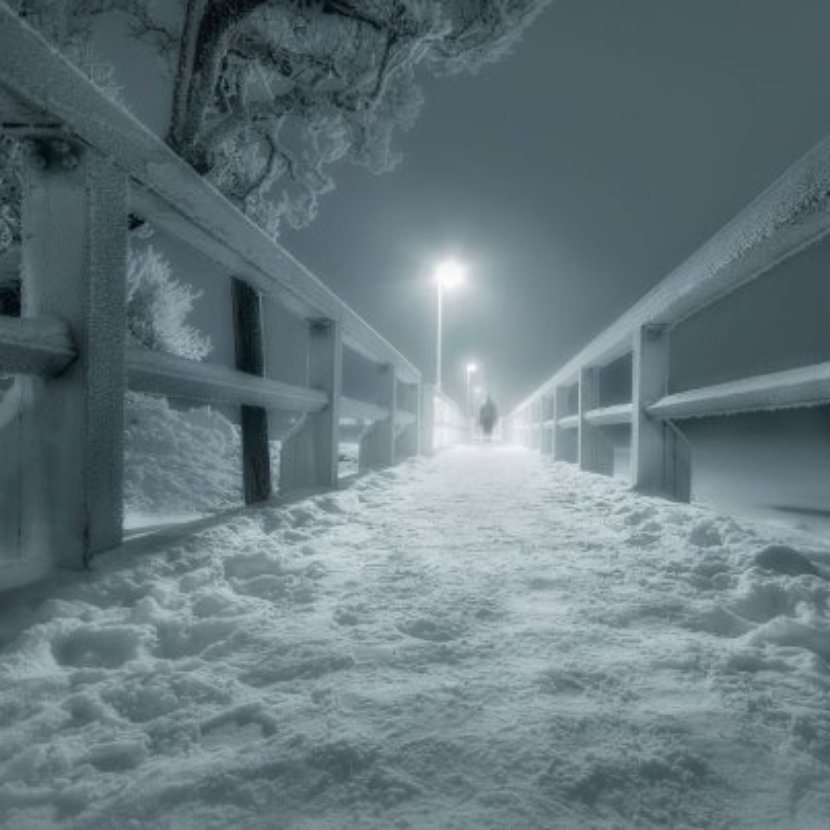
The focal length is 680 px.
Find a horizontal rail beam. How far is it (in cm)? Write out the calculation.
Location: (215, 384)
Edge pixels: (126, 365), (326, 404)
Size in the image = √((326 - 126)² + (404 - 365)²) = 204 px
Physical size ≈ 80.4 cm
Depth = focal length · physical size / size in the image = 680 · 80.4 / 204 = 268.0 cm
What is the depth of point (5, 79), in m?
1.815
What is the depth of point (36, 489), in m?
2.071
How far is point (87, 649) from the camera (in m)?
1.694
